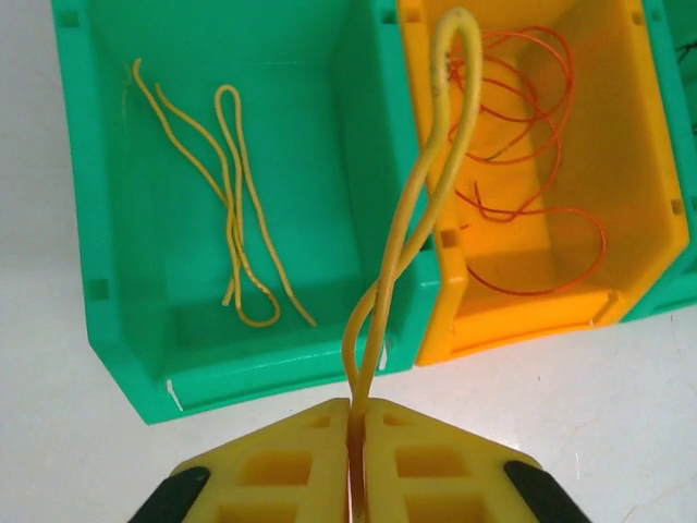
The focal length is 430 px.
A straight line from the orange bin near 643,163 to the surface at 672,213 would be 26 mm long.
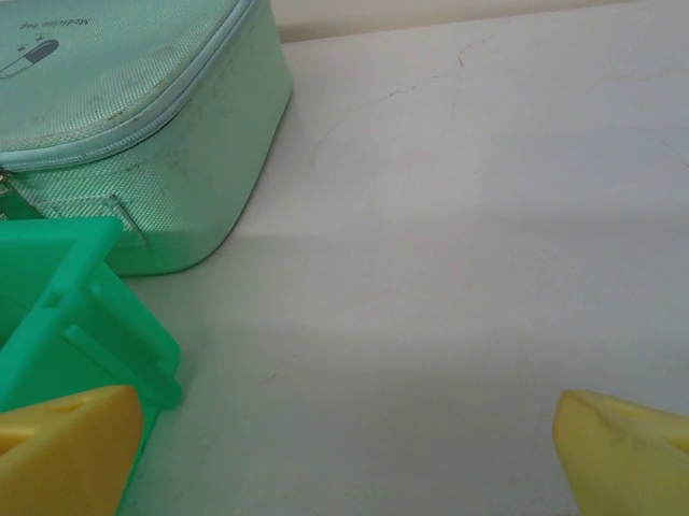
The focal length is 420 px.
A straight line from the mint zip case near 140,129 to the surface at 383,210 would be 127 mm long.
